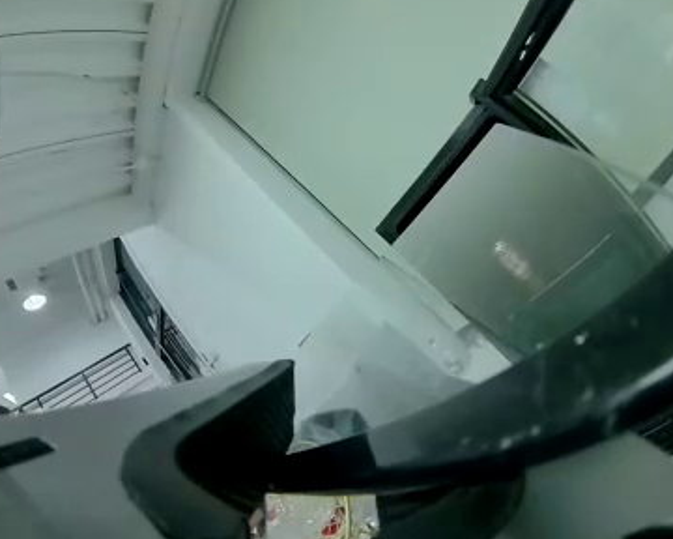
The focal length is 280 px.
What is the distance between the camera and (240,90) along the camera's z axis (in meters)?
1.358

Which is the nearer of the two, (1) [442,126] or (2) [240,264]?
(1) [442,126]

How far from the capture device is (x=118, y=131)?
60.84 inches

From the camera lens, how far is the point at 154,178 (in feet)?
6.316

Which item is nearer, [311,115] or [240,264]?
[311,115]

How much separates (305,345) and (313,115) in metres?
1.223

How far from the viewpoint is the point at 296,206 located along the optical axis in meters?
1.319

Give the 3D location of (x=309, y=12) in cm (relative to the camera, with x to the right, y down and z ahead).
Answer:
(-11.9, -113.3, 93.8)

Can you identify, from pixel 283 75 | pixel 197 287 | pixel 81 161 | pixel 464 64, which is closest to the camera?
pixel 464 64

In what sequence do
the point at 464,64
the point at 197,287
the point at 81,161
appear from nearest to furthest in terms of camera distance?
the point at 464,64 < the point at 81,161 < the point at 197,287

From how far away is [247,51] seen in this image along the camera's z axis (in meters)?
1.209

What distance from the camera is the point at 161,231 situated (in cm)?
218.3

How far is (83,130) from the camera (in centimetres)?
132.3

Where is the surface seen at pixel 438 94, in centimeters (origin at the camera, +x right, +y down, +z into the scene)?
(37.3, -61.2, 85.5)

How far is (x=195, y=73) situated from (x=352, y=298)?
65.14 inches

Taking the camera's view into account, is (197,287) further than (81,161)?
Yes

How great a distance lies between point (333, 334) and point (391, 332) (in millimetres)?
330

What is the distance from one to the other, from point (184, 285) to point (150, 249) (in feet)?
2.116

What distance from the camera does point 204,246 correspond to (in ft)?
6.009

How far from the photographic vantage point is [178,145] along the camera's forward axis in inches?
61.37

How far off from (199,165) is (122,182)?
3.325 feet

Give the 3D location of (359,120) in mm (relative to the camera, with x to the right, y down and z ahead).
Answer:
(101, -618, 1074)

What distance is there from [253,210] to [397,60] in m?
0.967
